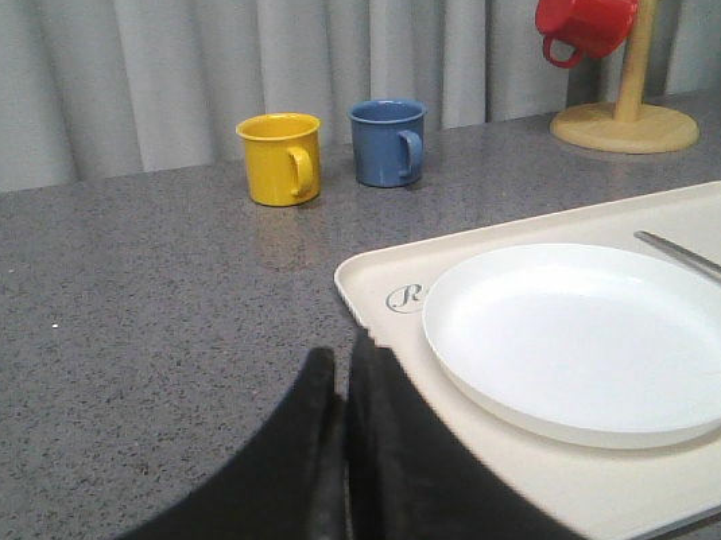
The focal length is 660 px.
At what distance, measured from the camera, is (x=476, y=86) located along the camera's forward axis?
2.518 ft

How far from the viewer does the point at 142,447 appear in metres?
0.34

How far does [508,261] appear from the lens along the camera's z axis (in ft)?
1.51

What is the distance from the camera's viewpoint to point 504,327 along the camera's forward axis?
413 millimetres

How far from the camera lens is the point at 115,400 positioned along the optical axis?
375 millimetres

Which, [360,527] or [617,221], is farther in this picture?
[617,221]

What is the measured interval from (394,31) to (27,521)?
1.892 feet

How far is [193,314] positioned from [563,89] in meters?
0.56

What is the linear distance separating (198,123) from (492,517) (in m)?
0.67

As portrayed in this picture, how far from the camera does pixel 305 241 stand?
54.0 cm

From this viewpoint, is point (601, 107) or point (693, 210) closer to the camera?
point (693, 210)

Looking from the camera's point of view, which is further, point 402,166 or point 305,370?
point 402,166

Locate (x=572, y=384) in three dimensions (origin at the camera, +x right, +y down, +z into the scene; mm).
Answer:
(115, 62, 364)

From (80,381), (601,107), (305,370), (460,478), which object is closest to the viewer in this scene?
(460,478)

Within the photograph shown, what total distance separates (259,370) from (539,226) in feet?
0.86

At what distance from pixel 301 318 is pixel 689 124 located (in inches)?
20.46

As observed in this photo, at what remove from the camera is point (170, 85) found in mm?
664

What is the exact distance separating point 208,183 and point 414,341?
0.35m

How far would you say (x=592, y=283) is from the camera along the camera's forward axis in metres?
0.45

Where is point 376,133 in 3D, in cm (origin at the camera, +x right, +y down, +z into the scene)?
(1.5, -12.6, 60.5)

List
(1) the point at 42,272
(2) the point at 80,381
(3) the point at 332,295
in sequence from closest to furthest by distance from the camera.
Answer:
(2) the point at 80,381
(3) the point at 332,295
(1) the point at 42,272

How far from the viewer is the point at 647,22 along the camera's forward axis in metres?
0.67

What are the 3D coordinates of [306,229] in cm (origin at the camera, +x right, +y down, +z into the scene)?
(-4.6, -3.4, 56.1)
